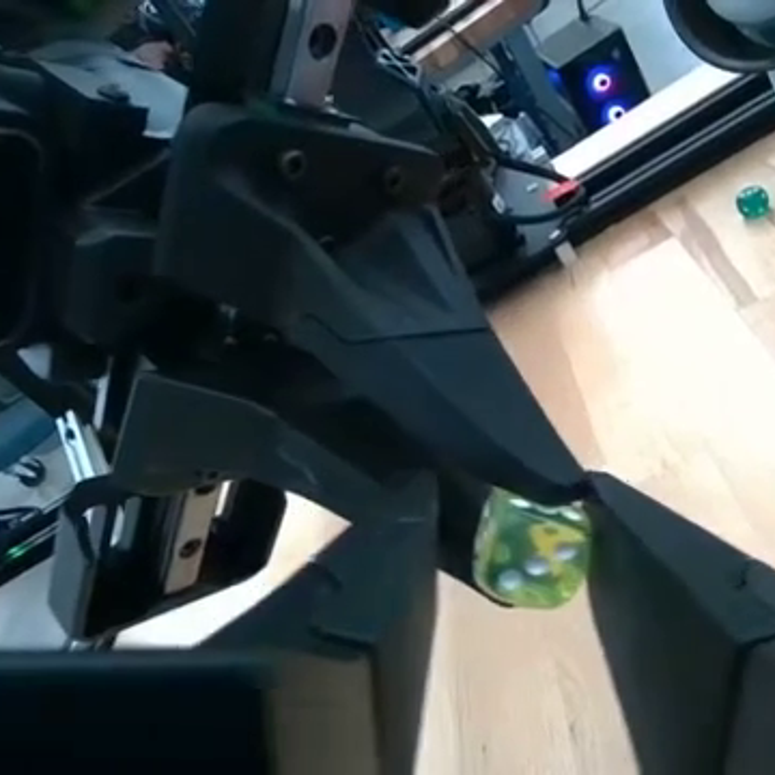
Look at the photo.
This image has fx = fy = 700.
If the image were rotated by four quarter turns, would the green die at (532, 547) sit on the right or left?
Answer: Right
If one arm comes in from the left edge of the photo and another from the right, which arm is farther from the green die at (532, 547), right or left?
Answer: Left
